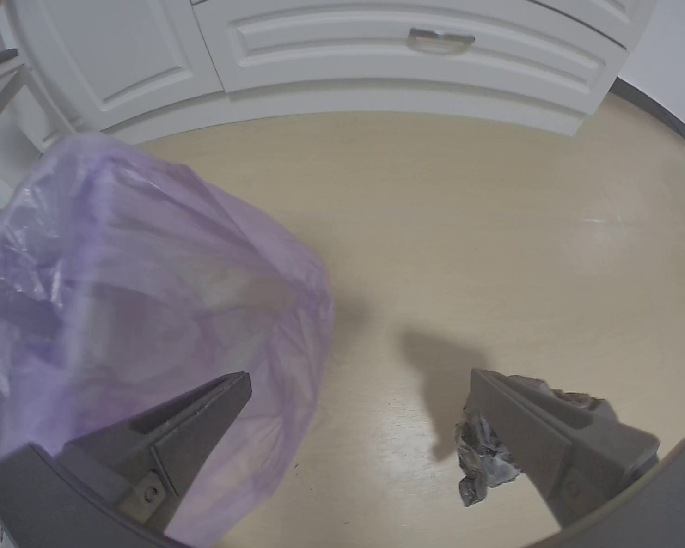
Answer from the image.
farther-by the point at (407, 225) vs the point at (318, 394) (centimeters): 6.8
viewer distance to the point at (331, 210) (centimeters): 33.9
the point at (243, 88) camera depth (centimeters): 36.1
the point at (400, 402) depth value (centimeters): 24.1
spatial distance the point at (407, 225) to the point at (395, 146) (centimeters): 17.0
3D dist the point at (400, 402) to the point at (331, 210) (centimeters): 26.3
camera depth of the point at (395, 146) (centimeters): 38.2
